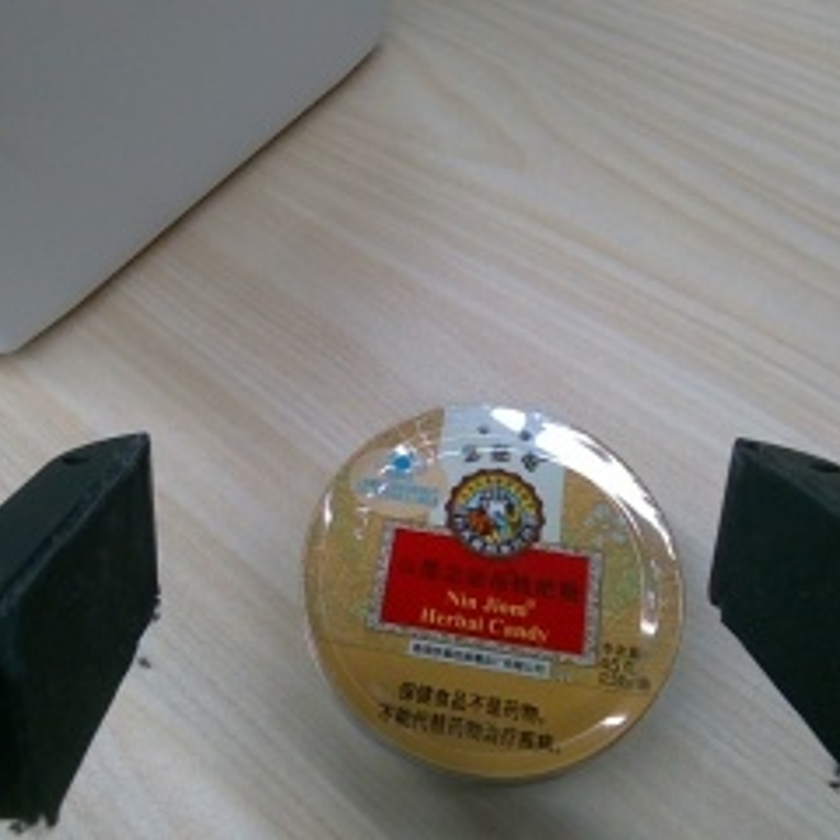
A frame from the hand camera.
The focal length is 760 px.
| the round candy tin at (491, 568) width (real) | 0.067 meters. |
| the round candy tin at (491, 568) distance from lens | 0.139 meters. |
